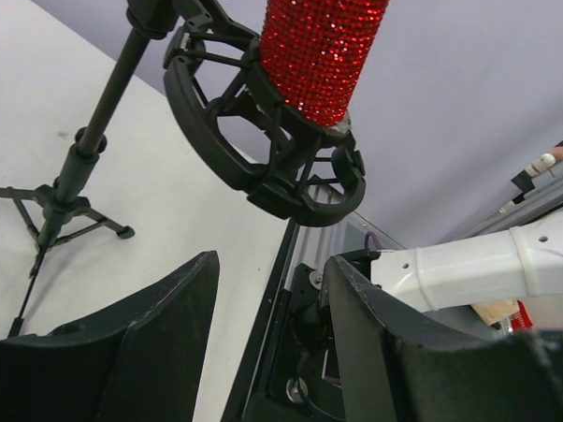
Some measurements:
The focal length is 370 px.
Q: What's the camera's distance to the surface at x=501, y=23?
A: I'd estimate 49.0 centimeters.
Q: Work out how far the small tripod stand near x=56, y=201 is from the camera's viewpoint.
A: It's about 29.6 centimeters away.
Q: I need to know if the surface at x=153, y=249 is closer than 30 centimeters to the camera. Reply YES or NO.
A: NO
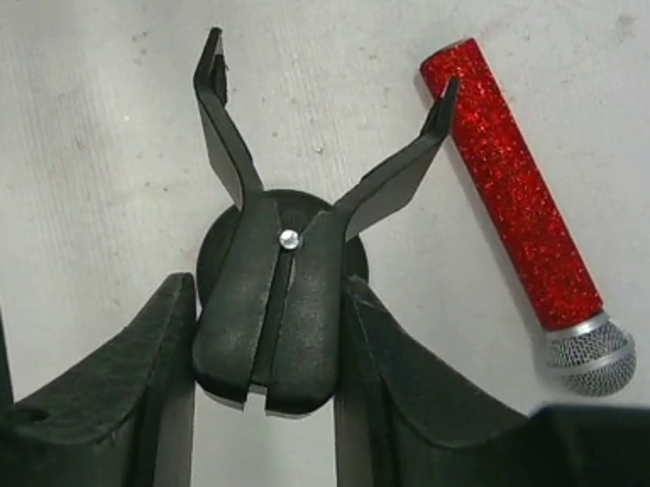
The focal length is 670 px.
Q: What's the camera's distance to the red microphone near x=518, y=208?
A: I'd estimate 41.0 centimeters.
Q: Work out how far the black clip near x=271, y=305 is from the camera's viewpoint.
A: It's about 13.2 centimeters away.
Q: I need to know if the surface at x=637, y=112 is closer than 23 centimeters to the camera. Reply YES or NO.
A: NO
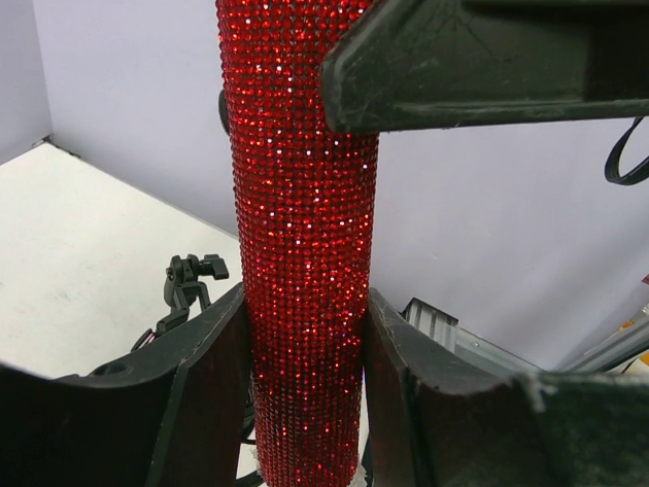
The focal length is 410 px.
Q: What's the camera's distance to the surface at x=227, y=232?
A: I'd estimate 71.7 centimeters.
Q: Work out how far the glittery red microphone near x=303, y=202 is from the camera's viewpoint.
A: It's about 9.9 centimeters away.
Q: I need to know if the surface at x=84, y=310 is closer than 30 centimeters to the camera. Reply YES or NO.
A: NO
